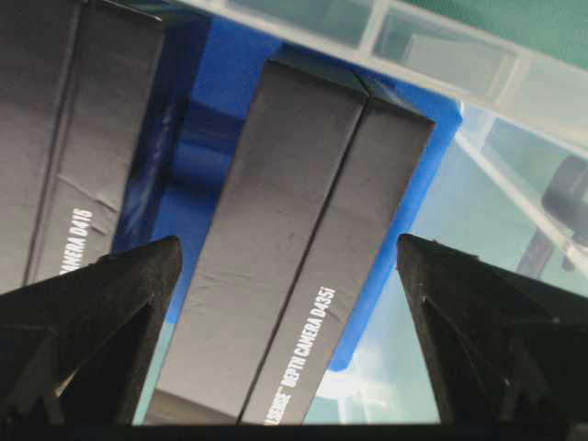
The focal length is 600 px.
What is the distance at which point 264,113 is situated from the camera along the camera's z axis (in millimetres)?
175

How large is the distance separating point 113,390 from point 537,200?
0.129 metres

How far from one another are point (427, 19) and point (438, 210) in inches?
5.66

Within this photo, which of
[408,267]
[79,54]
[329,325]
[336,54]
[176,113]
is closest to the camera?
[336,54]

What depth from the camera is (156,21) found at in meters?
0.173

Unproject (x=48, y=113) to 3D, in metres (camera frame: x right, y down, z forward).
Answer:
(-0.072, -0.034, 0.178)

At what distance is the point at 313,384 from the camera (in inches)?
8.14

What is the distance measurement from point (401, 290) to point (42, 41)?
178mm

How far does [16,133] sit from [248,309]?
0.295ft

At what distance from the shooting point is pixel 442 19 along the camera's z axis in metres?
0.119

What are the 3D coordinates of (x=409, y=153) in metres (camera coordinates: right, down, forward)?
(0.035, -0.022, 0.177)

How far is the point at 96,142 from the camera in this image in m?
0.181

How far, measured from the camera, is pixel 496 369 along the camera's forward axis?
102 mm

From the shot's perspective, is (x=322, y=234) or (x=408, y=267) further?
(x=322, y=234)

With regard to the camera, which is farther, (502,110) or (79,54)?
(79,54)

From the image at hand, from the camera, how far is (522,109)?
4.94 inches

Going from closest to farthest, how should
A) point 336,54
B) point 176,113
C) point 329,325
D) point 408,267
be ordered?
point 336,54
point 408,267
point 329,325
point 176,113

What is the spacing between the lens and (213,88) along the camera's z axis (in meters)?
0.259

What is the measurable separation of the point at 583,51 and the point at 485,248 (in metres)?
0.126

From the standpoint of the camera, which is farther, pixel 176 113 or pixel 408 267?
pixel 176 113

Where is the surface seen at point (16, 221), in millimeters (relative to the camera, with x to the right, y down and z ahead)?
(-86, -2, 189)

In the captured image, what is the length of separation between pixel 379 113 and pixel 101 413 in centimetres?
11.0

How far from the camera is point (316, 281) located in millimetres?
194
